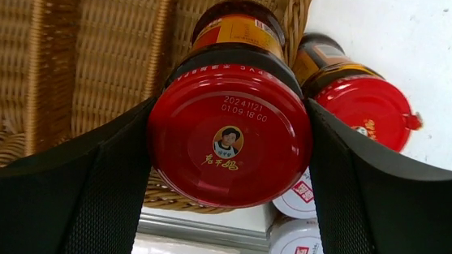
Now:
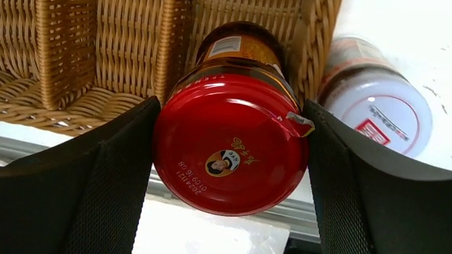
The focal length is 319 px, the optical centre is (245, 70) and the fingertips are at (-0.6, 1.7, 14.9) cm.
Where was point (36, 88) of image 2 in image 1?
[12, 142]
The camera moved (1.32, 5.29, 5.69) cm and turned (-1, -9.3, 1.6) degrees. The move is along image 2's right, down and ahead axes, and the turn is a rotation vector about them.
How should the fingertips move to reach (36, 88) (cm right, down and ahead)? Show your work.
Same point in image 1: (12, 142)
Lens distortion: small
With the camera's turn undone = (12, 142) rotated by (1, 9.3, -1.6) degrees = (86, 135)
Disparity in x = 86 - 36 = 50 px
Pixels from centre = 86 - 245 = -159 px
Depth = (focal length × move right - pixels from centre × move ahead) / disparity = (319 × 1.32 - (-159) × 5.69) / 50 = (421.08 - (-904.71)) / 50 = 1325.79 / 50 = 26.5 cm
Right of the camera ≈ -17.5 cm
Down from the camera ≈ 1.5 cm
Offset = (right, down, depth) - fingertips = (-17.5, 1.5, 26.5) - (-0.6, 1.7, 14.9) = (-16.9, -0.2, 11.6) cm
Would closing now pinch that exact spot? no
